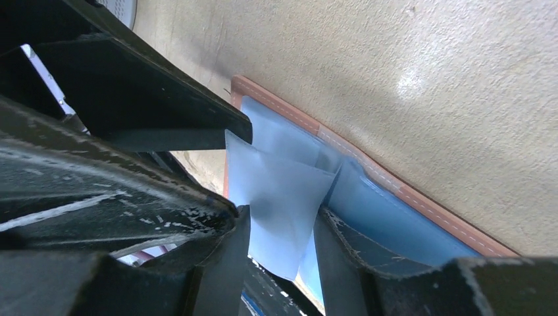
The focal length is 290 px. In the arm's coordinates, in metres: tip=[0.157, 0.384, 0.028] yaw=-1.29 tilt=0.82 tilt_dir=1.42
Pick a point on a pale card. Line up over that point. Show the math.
Pale card: at (283, 191)
Going straight down, the gripper lands at: (280, 212)
Offset right in the picture ≈ 0.008 m
Offset up in the picture ≈ 0.021 m
Picture right, in the arm's axes = (cos(yaw), sin(yaw)) = (cos(-1.29), sin(-1.29)) = (0.277, -0.961)
Picture up, in the arm's axes = (-sin(yaw), cos(yaw)) = (0.961, 0.277)
Move = offset right · picture right + offset up · picture up = 0.008 · (0.277, -0.961) + 0.021 · (0.961, 0.277) = (0.022, -0.002) m
Target = tip + move = (0.157, 0.384) + (0.022, -0.002) = (0.179, 0.382) m
Length of the move = √(0.022² + (-0.002)²) = 0.022 m
Lined up before moving (within 0.02 m)? 0.022 ≥ 0.02, so no
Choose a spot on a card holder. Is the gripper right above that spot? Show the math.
Card holder: at (421, 198)
Going straight down, the gripper lands at: (280, 212)
Offset right in the picture ≈ 0.060 m
Offset up in the picture ≈ 0.031 m
Picture right, in the arm's axes = (cos(yaw), sin(yaw)) = (cos(-1.29), sin(-1.29)) = (0.277, -0.961)
Picture up, in the arm's axes = (-sin(yaw), cos(yaw)) = (0.961, 0.277)
Move = offset right · picture right + offset up · picture up = 0.060 · (0.277, -0.961) + 0.031 · (0.961, 0.277) = (0.046, -0.049) m
Target = tip + move = (0.157, 0.384) + (0.046, -0.049) = (0.203, 0.335) m
Length of the move = √(0.046² + (-0.049)²) = 0.067 m
Lined up (within 0.02 m)? 0.067 ≥ 0.02, so no
